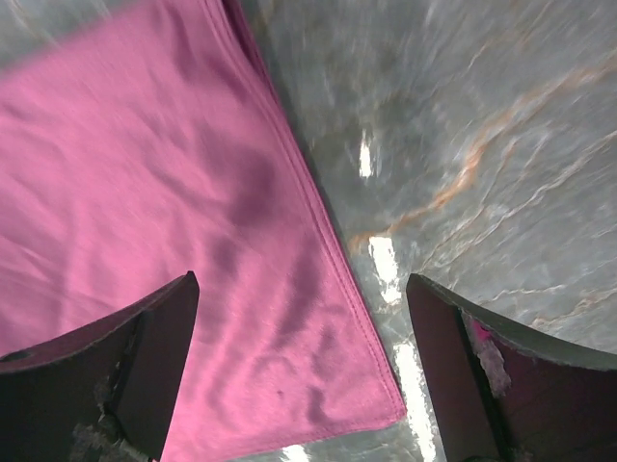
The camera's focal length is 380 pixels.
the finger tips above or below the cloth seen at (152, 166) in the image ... Below.
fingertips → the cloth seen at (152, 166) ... 3.5 inches.
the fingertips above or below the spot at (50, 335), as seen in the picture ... Above.
